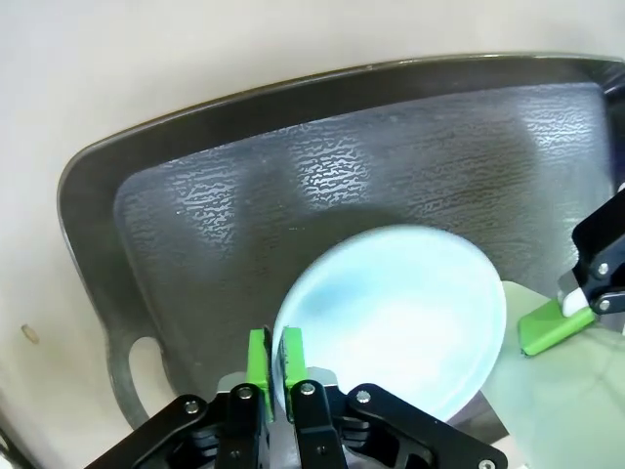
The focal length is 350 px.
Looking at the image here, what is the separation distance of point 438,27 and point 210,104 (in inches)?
5.27

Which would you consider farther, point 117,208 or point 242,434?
point 117,208

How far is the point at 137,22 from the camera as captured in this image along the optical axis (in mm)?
142

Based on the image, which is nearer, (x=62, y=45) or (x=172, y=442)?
(x=172, y=442)

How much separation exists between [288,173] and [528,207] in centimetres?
15.8

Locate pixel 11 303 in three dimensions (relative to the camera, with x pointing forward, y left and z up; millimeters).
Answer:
(171, 191, -40)

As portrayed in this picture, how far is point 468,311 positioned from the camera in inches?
6.27

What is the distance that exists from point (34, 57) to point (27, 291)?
0.14m

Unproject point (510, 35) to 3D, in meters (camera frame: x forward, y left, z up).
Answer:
(0.170, -0.129, 0.130)

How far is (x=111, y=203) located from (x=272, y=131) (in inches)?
3.53

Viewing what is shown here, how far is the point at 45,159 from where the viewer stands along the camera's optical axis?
0.15 metres

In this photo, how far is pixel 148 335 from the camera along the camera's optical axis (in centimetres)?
18.3

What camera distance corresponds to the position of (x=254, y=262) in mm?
185

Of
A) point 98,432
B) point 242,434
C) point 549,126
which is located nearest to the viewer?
point 242,434

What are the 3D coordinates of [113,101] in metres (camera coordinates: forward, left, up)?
(0.152, 0.097, 0.071)

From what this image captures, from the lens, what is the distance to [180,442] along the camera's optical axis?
88mm

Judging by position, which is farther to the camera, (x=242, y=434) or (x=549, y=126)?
(x=549, y=126)

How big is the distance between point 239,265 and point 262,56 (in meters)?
0.11

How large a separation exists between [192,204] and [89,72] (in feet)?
0.30

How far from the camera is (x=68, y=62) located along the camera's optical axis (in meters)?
0.14

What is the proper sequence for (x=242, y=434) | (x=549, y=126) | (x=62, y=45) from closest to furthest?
(x=242, y=434), (x=62, y=45), (x=549, y=126)

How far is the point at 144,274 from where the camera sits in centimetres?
17.7

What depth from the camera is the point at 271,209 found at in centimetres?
17.8
